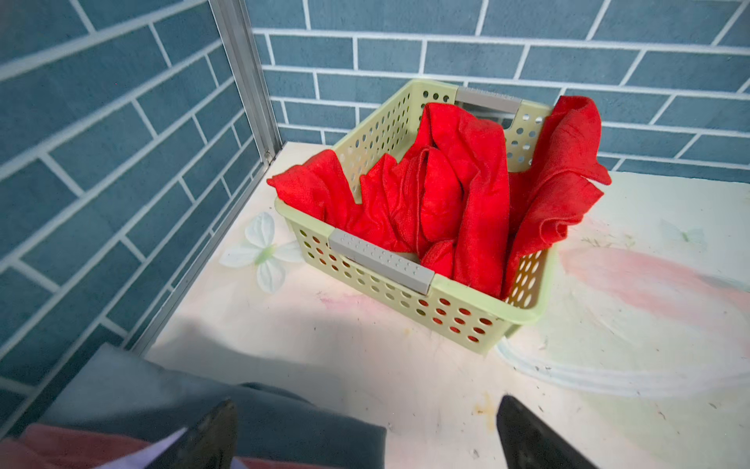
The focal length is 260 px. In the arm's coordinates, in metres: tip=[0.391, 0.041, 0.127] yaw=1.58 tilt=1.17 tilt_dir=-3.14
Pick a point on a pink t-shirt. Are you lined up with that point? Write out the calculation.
Pink t-shirt: at (68, 446)
Where the gripper would land, going straight down: (363, 435)
Gap right in the picture ≈ -0.156 m
Gap up in the picture ≈ -0.005 m
Picture right, in the arm's axes = (cos(yaw), sin(yaw)) = (cos(1.58), sin(1.58)) = (-0.009, 1.000)
Picture up, in the arm's axes = (-sin(yaw), cos(yaw)) = (-1.000, -0.009)
Move = gap right × picture right + gap up × picture up = -0.156 × (-0.009, 1.000) + (-0.005) × (-1.000, -0.009) = (0.006, -0.156) m
Target = tip + move = (0.391, 0.041) + (0.006, -0.156) = (0.397, -0.115) m
Length of the move = √(0.006² + (-0.156)²) = 0.156 m
Lined up (within 0.02 m)? 0.156 ≥ 0.02, so no
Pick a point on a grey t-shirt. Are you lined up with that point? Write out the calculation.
Grey t-shirt: at (141, 398)
Where the gripper would land, going straight down: (363, 435)
Gap right in the picture ≈ -0.134 m
Gap up in the picture ≈ 0.019 m
Picture right, in the arm's axes = (cos(yaw), sin(yaw)) = (cos(1.58), sin(1.58)) = (-0.009, 1.000)
Picture up, in the arm's axes = (-sin(yaw), cos(yaw)) = (-1.000, -0.009)
Move = gap right × picture right + gap up × picture up = -0.134 × (-0.009, 1.000) + 0.019 × (-1.000, -0.009) = (-0.018, -0.134) m
Target = tip + move = (0.391, 0.041) + (-0.018, -0.134) = (0.373, -0.093) m
Length of the move = √((-0.018)² + (-0.134)²) = 0.135 m
Lined up (within 0.02 m)? 0.135 ≥ 0.02, so no
